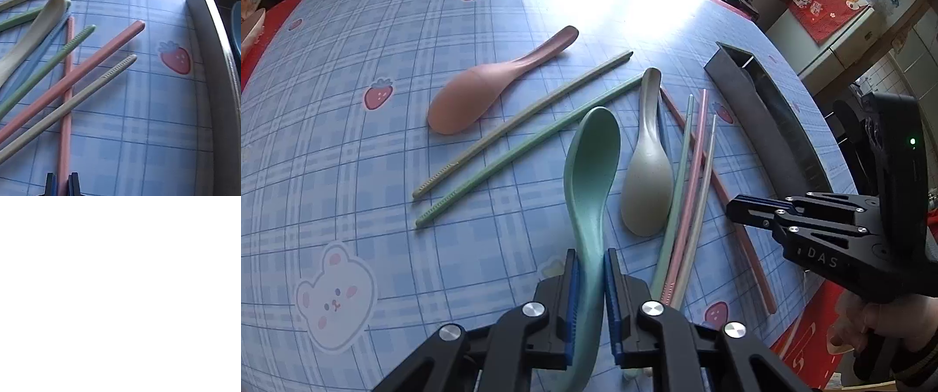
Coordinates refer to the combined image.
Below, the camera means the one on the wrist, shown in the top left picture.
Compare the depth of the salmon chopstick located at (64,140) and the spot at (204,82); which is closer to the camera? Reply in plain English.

The salmon chopstick located at (64,140) and the spot at (204,82) differ in depth, and the closer of them is the salmon chopstick located at (64,140).

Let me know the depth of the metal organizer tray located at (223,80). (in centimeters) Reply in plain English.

The camera sees the metal organizer tray located at (223,80) at a depth of 13.4 cm.

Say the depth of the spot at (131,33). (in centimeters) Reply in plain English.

The spot at (131,33) has a depth from the camera of 16.5 cm.

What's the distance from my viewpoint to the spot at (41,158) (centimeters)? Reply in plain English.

The estimated depth of the spot at (41,158) from the camera is 12.9 cm.

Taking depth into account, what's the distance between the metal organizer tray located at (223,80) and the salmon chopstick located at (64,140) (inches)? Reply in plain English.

The distance separating the metal organizer tray located at (223,80) and the salmon chopstick located at (64,140) is roughly 4.1 in.

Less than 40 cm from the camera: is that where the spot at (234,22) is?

yes

